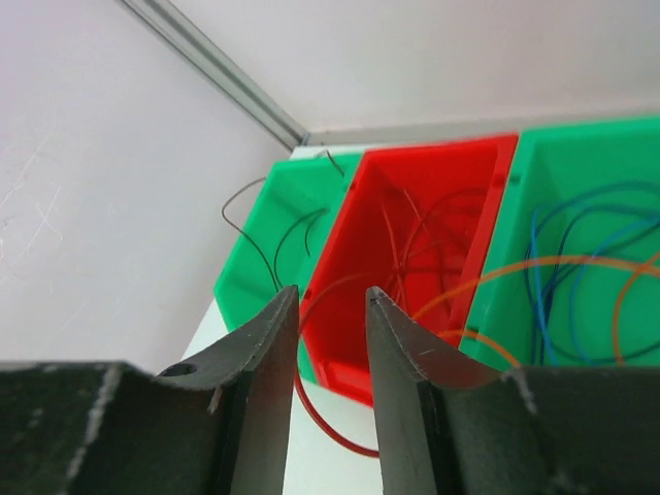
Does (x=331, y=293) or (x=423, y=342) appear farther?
(x=331, y=293)

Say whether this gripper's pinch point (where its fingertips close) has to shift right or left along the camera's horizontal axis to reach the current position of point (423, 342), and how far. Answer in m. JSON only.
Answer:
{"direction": "right", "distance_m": 0.021}

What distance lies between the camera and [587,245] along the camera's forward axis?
0.249 meters

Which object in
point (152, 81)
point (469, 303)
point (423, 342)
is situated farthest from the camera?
point (152, 81)

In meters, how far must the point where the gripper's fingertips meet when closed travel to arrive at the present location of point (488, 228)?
0.117

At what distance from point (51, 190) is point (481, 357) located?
44.2 centimetres

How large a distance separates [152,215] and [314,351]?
309 millimetres

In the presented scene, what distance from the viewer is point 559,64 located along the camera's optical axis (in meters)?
0.289

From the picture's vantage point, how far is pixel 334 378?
28.7 centimetres

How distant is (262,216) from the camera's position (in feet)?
1.301

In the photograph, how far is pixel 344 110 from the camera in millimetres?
484

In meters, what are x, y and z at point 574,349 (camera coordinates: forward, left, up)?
(0.233, -0.140, -0.058)

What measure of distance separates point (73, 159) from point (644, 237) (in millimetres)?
503

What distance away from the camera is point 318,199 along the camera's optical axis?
0.415m

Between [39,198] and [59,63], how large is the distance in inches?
5.42

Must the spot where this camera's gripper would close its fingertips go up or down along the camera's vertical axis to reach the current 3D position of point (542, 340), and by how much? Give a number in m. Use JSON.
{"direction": "down", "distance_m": 0.037}

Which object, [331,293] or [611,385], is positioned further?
[331,293]

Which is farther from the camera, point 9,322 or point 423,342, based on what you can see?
point 9,322

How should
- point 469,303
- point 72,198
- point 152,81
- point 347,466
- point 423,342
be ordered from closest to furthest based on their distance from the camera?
point 423,342, point 469,303, point 347,466, point 72,198, point 152,81

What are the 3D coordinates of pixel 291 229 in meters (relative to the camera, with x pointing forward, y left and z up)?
(0.419, 0.045, 0.022)

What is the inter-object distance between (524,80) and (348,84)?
181 mm

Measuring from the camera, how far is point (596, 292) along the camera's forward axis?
9.36 inches

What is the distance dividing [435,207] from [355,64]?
175 mm

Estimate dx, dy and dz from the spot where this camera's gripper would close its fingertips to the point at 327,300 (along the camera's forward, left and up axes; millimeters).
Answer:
(148, 4, -20)

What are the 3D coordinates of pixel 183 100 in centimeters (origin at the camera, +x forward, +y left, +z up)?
(48.6, 18.4, 18.2)

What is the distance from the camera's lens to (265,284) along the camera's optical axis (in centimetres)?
40.1

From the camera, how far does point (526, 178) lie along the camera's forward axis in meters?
0.221
